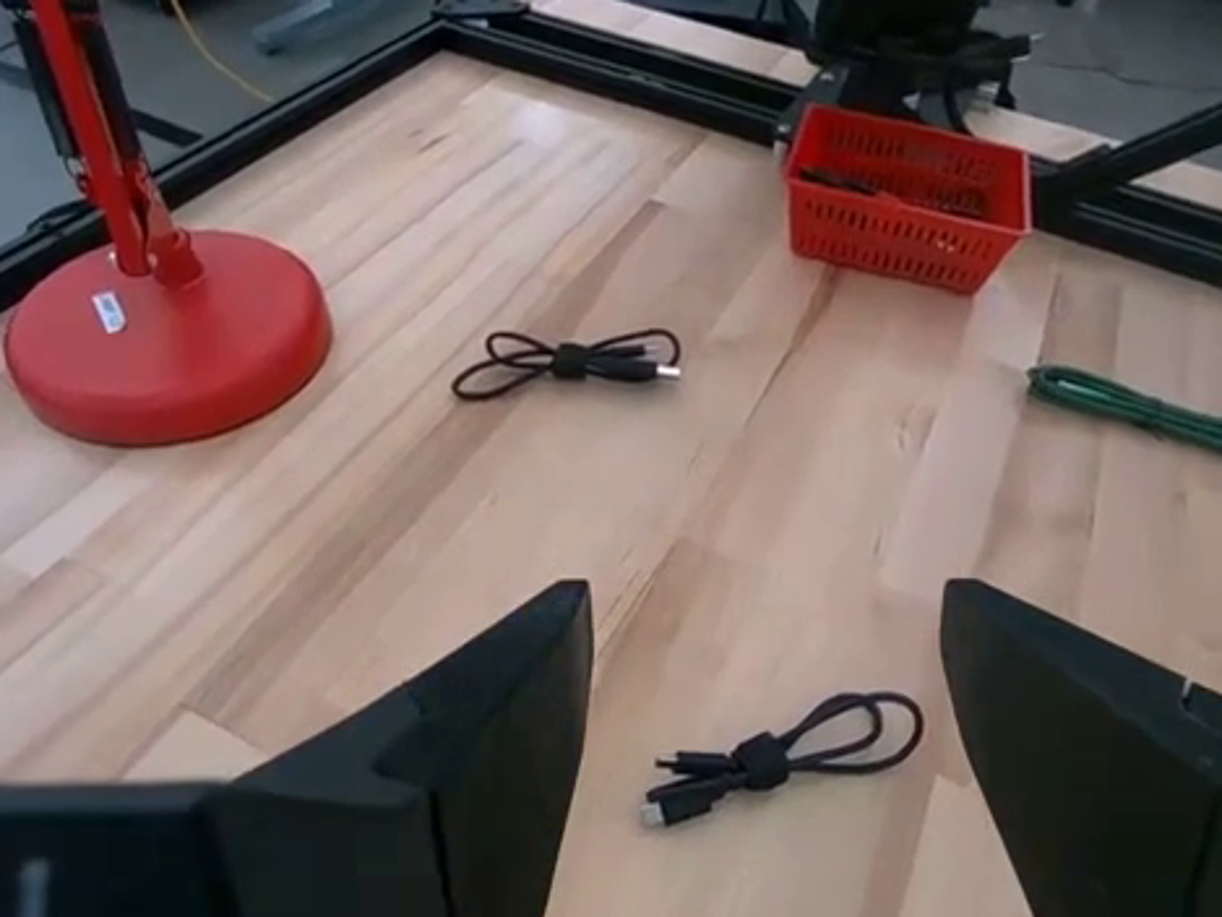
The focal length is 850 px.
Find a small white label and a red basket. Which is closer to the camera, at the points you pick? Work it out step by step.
Small white label: at (108, 308), depth ≈ 42.5 cm
Red basket: at (889, 233), depth ≈ 52.7 cm
Comparison: 42.5 < 52.7
Closer to the camera: small white label
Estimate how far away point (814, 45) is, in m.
0.58
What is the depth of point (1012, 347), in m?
0.52
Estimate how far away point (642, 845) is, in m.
0.31
